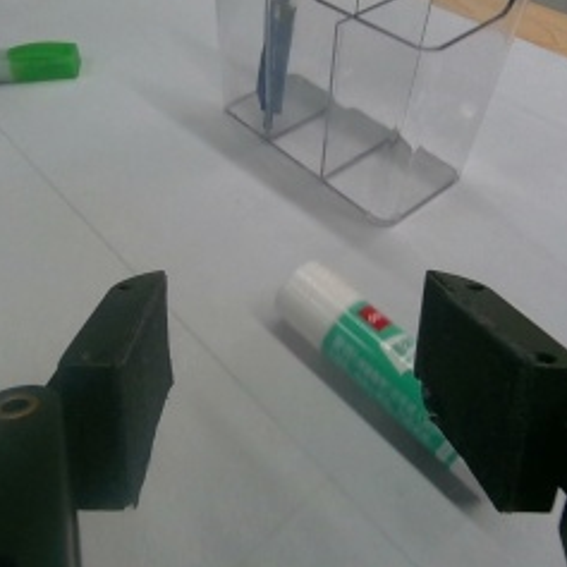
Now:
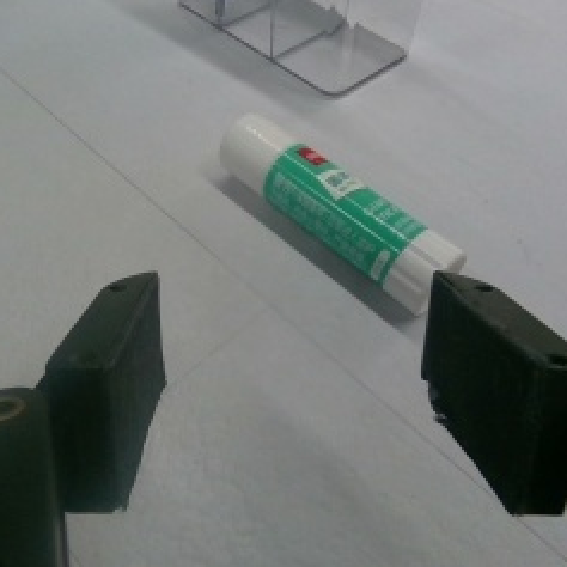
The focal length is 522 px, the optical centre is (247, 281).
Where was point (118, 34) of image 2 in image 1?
[164, 143]
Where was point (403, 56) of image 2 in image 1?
[455, 177]
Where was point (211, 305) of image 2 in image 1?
[268, 475]
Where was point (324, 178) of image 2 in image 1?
[388, 345]
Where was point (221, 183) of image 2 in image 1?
[274, 325]
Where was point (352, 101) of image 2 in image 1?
[406, 229]
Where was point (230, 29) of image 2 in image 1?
[278, 142]
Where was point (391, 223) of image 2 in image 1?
hidden
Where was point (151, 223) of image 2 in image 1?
[203, 372]
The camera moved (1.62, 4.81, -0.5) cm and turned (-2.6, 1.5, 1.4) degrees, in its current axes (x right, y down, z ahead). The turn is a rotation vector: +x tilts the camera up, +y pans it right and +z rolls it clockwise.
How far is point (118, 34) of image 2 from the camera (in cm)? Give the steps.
Same point in image 1: (164, 143)
Lens distortion: small
Without the rotation = (164, 143) rotated by (2.6, -1.5, -1.4) degrees = (145, 119)
Parallax in y = 119 - 34 = 85 px
Pixels from centre = 119 - 281 = -162 px
Depth = (focal length · move down - pixels from centre · move ahead) / parallax = (522 · 4.81 - (-162) · (-0.5)) / 85 = (2510.82 - 81) / 85 = 2429.82 / 85 = 28.6 cm
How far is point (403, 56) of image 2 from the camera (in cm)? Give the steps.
Same point in image 1: (455, 177)
Lens distortion: small
Without the rotation = (455, 177) rotated by (2.6, -1.5, -1.4) degrees = (438, 148)
Parallax in y = 148 - 56 = 92 px
Pixels from centre = 148 - 281 = -133 px
Depth = (focal length · move down - pixels from centre · move ahead) / parallax = (522 · 4.81 - (-133) · (-0.5)) / 92 = (2510.82 - 66.5) / 92 = 2444.32 / 92 = 26.6 cm
